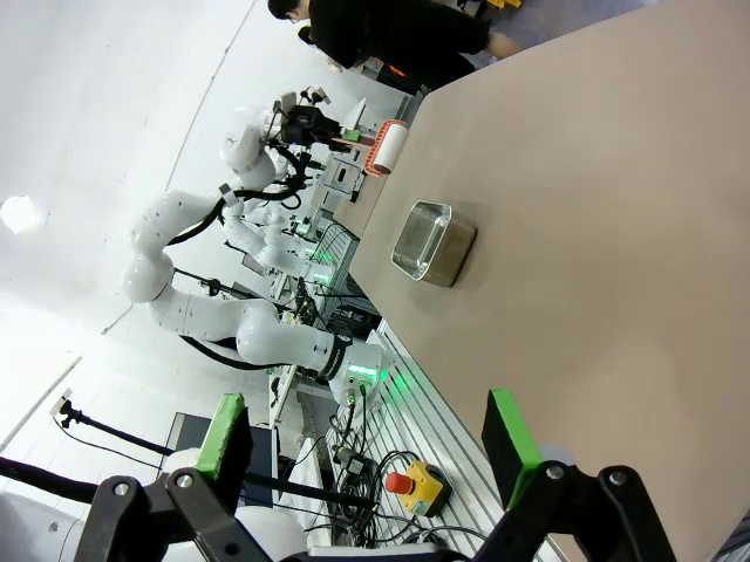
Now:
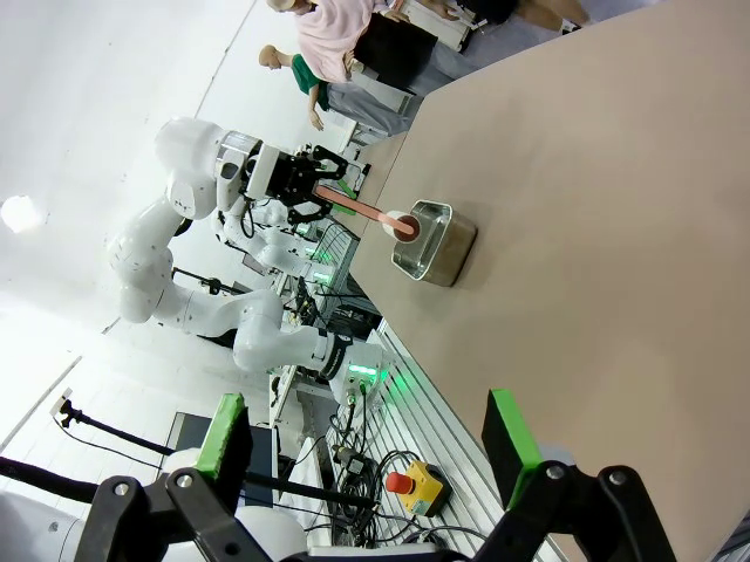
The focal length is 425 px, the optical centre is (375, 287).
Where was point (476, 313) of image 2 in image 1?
[476, 313]
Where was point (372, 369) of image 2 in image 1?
[371, 369]
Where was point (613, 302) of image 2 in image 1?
[613, 302]
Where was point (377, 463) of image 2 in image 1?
[377, 463]
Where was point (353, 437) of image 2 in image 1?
[353, 437]
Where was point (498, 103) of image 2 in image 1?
[498, 103]
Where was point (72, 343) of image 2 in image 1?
[71, 344]
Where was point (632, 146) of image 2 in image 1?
[631, 146]
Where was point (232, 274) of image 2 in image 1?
[232, 275]
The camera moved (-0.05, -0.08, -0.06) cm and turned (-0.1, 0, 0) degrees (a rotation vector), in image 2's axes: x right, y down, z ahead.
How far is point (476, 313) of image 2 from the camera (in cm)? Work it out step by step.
In image 1: (476, 313)
Lens distortion: small
With the camera's turn undone = (476, 313) rotated by (0.1, 0, 0) degrees = (476, 312)
Parallax in y = 312 - 313 = -1 px, too small to triangulate
Depth by eye ≈ 56.3 cm
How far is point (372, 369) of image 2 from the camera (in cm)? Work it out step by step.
In image 1: (371, 369)
Lens distortion: small
With the camera's turn undone = (371, 369) rotated by (0.1, 0, 0) degrees = (371, 368)
Parallax in x = 371 - 372 = -1 px, too small to triangulate
Depth by eye ≈ 112.5 cm
